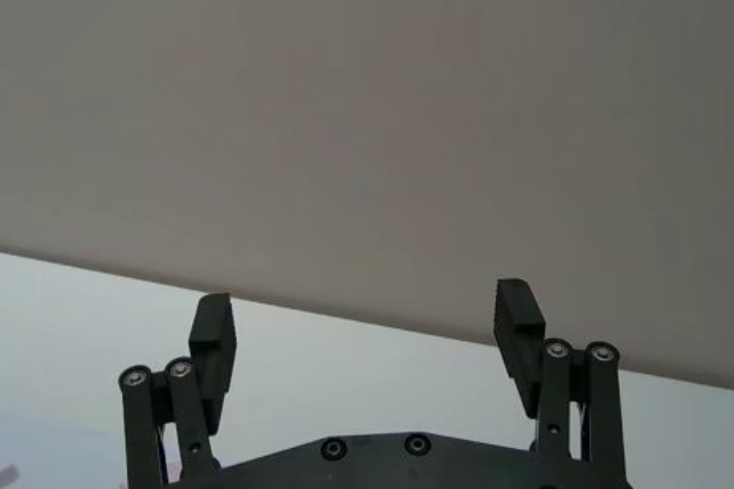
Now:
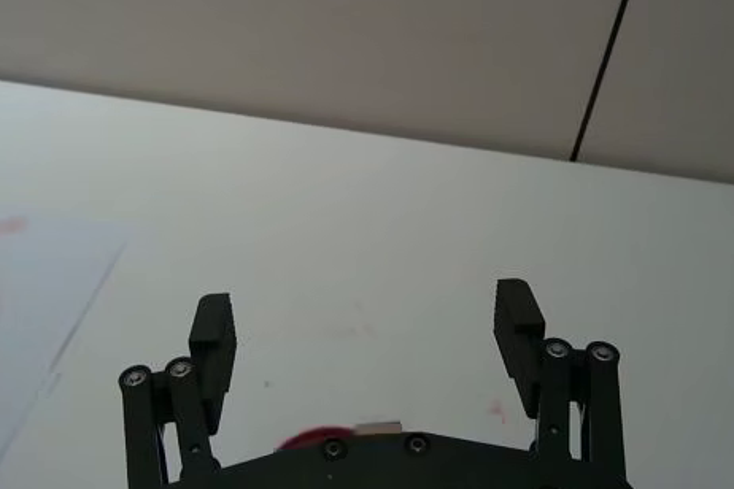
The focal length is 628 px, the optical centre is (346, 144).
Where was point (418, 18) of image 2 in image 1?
[599, 239]
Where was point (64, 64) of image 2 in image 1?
[218, 267]
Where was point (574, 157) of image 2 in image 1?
out of view
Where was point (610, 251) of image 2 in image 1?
out of view
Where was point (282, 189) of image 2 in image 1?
[454, 428]
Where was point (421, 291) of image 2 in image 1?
out of view
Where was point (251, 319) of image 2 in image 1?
out of view
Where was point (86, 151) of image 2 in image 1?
[242, 370]
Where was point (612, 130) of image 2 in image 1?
out of view
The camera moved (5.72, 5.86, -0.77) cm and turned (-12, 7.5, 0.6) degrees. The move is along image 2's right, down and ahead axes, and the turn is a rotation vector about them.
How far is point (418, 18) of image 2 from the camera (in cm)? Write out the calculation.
In image 1: (599, 239)
Lens distortion: small
With the camera's turn undone = (599, 239) rotated by (12, -7.5, -0.6) degrees = (506, 103)
Parallax in x = 506 - 418 = 88 px
Pixels from centre = 506 - 346 = 160 px
Depth = (focal length * move right - pixels from centre * move ahead) / parallax = (628 * 5.72 - 160 * (-0.77)) / 88 = (3592.16 - (-123.2)) / 88 = 3715.36 / 88 = 42.2 cm
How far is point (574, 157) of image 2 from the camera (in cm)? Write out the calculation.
In image 1: out of view, so can't triangulate
Depth by eye ≈ 46.5 cm
